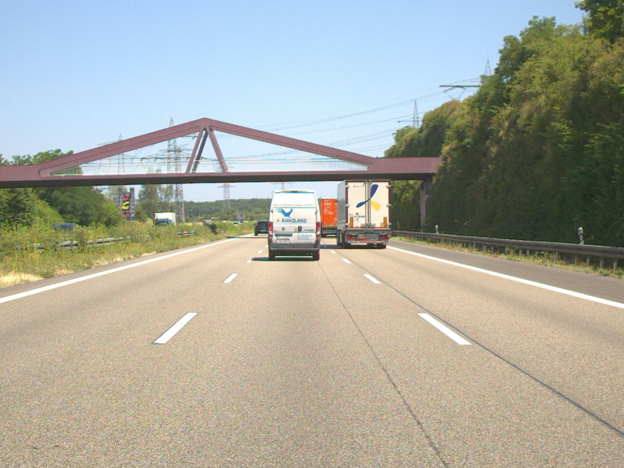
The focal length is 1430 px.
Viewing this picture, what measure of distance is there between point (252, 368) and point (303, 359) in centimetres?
110

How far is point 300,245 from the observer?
54082 millimetres

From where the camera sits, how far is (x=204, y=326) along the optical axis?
66.3 ft

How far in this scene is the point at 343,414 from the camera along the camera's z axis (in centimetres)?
1125

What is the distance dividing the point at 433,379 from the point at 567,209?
51.9 meters

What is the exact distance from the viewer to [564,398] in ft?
41.0

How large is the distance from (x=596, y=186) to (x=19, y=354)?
1794 inches

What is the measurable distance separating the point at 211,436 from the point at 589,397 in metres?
3.97

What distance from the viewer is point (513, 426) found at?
1061 centimetres

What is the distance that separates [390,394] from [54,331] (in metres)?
7.61

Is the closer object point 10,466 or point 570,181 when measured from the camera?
point 10,466

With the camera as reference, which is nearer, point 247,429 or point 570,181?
point 247,429

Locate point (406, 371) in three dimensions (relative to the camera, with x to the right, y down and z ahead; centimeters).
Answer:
(96, 139, 1457)

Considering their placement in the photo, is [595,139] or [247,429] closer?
[247,429]

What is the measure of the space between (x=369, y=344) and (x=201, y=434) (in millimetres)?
7628

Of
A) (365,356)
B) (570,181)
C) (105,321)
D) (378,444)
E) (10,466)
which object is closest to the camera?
(10,466)

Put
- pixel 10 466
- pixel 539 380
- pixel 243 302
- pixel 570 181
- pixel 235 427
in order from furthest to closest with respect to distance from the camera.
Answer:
pixel 570 181 → pixel 243 302 → pixel 539 380 → pixel 235 427 → pixel 10 466

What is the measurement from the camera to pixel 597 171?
60816 mm

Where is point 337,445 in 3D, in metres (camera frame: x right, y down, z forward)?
(0.18, 1.42, 9.67)

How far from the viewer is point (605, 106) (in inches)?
2429

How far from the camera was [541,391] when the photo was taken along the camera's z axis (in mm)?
12881

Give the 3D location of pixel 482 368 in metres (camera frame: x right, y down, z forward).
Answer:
(1.76, 1.38, 14.85)

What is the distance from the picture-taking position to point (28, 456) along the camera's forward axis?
9159 mm
